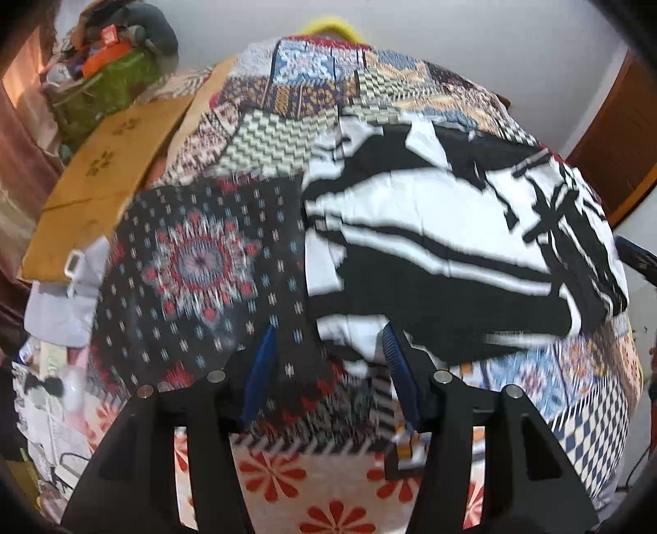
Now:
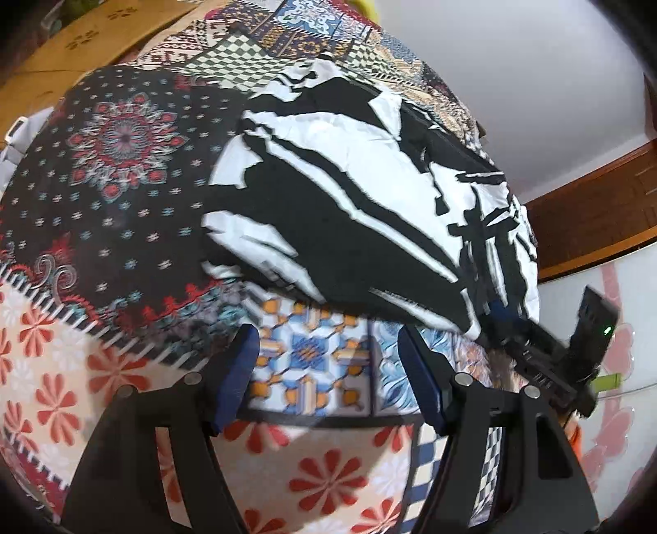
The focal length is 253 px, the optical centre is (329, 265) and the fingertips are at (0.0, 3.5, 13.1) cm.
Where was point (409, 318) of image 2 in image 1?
[516, 349]
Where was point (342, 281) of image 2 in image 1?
[455, 341]
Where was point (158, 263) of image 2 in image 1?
[284, 370]
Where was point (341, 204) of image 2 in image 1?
[432, 268]
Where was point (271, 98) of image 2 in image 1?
[322, 182]
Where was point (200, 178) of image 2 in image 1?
[290, 279]
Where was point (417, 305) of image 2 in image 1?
[523, 334]
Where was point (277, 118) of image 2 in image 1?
[337, 199]
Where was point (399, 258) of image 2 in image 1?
[496, 297]
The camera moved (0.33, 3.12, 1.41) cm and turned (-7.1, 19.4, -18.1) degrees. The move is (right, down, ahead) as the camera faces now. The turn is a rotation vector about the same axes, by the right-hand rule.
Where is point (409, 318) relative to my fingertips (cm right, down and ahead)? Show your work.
In image 1: (516, 349)
Lens distortion: too large to triangulate
Estimated depth: about 14.7 cm
Right of the camera: about 4.9 cm
Down from the camera: about 3.3 cm
Offset = (right, down, depth) - fingertips = (4.9, 3.3, 14.7) - (0.0, 3.5, 13.1) = (4.9, -0.2, 1.6) cm
Would the fingertips close on that exact spot? no
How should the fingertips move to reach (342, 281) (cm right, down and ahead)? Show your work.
In image 1: (455, 341)
Lens distortion: too large to triangulate
Estimated depth: about 13.9 cm
Right of the camera = (x - centre x) * depth / focal length = (342 - 329) * 13.9 / 253 = 0.7 cm
Down from the camera = (y - centre y) * depth / focal length = (281 - 265) * 13.9 / 253 = 0.9 cm
Offset = (right, down, depth) - fingertips = (0.7, 0.9, 13.9) - (0.0, 3.5, 13.1) = (0.7, -2.6, 0.8) cm
Would the fingertips close on that exact spot? no
